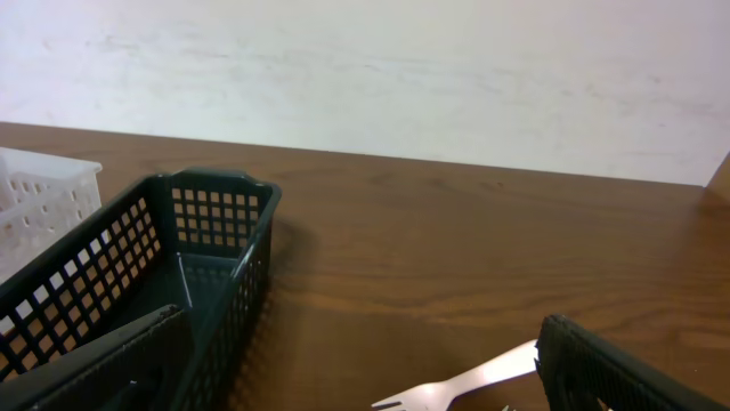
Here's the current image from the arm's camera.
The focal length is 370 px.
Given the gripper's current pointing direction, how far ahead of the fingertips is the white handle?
Roughly 5 in.
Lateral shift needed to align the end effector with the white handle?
Approximately 5 in to the right.
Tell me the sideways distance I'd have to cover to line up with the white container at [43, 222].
10 in to the left, more or less.
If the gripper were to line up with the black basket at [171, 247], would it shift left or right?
Left, judging by the image.
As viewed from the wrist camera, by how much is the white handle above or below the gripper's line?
You need 6 in down.
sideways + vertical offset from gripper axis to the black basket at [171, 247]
It's 7 in to the left and 5 in down in the gripper's frame.
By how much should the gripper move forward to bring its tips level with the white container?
It's 7 in.
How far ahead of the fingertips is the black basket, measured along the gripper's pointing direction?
Close to 9 in.
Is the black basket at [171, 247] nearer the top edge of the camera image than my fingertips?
Yes.
